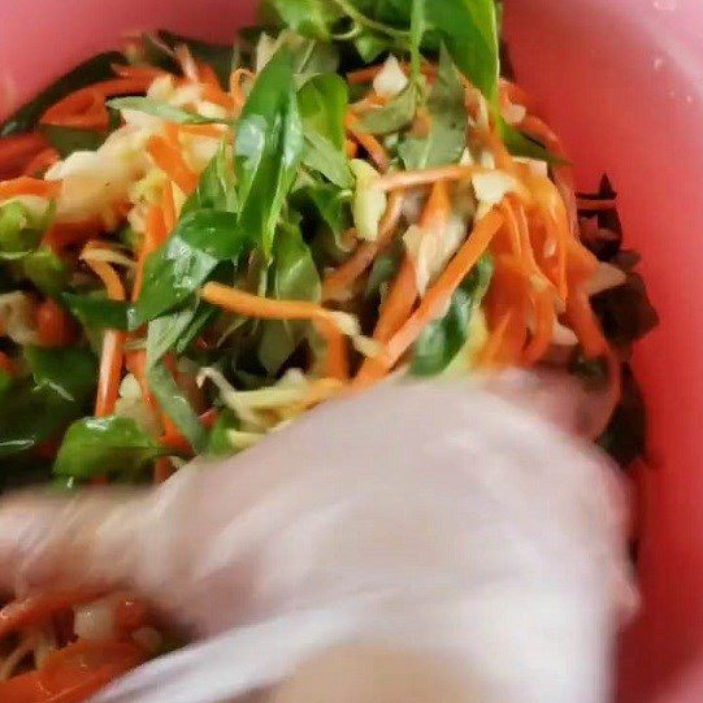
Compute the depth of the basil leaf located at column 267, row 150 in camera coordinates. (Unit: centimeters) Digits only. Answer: 46.4
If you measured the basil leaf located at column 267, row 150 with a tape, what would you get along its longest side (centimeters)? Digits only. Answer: 5.1
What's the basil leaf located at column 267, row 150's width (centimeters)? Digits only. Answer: 1.7
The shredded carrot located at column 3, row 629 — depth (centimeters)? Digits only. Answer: 48.2
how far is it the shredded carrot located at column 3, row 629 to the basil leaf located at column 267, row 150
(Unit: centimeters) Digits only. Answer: 14.4
